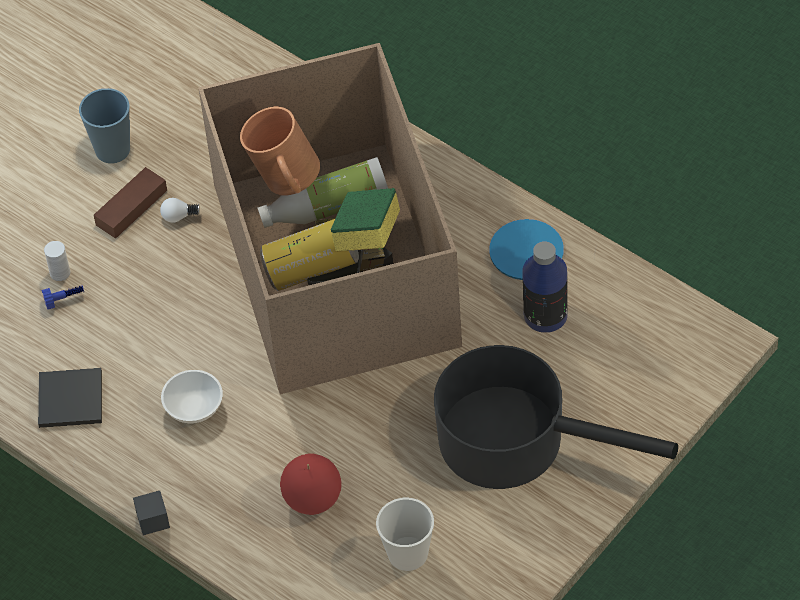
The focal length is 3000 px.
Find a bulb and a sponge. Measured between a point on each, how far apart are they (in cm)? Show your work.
Bulb: pixel (177, 209), depth ≈ 424.9 cm
Sponge: pixel (365, 219), depth ≈ 397.6 cm
Gap across the image ≈ 27.1 cm
Depth gap = 424.9 − 397.6 = 27.3 cm
Distance = √(gap across the image² + depth gap²) = √(27.1² + 27.3²) = 38.5 cm
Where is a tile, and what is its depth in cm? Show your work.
Position in the image: (70, 397)
Edge pixels: (39, 399), (101, 395)
Apparent size = √((101 − 39)² + (399 − 395)²) = 62 px
True size ≈ 8.5 cm
Distance = focal length × true size / apparent size = 3000 × 8.5 / 62 = 411.3 cm
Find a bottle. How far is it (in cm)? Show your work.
Position in the image: (324, 195)
Edge pixels: (261, 218), (383, 175)
Apparent size = √((383 − 261)² + (218 − 175)²) = 129 px
True size ≈ 18.0 cm
Distance = focal length × true size / apparent size = 3000 × 18.0 / 129 = 418.6 cm
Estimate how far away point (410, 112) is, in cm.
532.5
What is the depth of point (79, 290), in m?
4.19
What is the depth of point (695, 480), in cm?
484.4
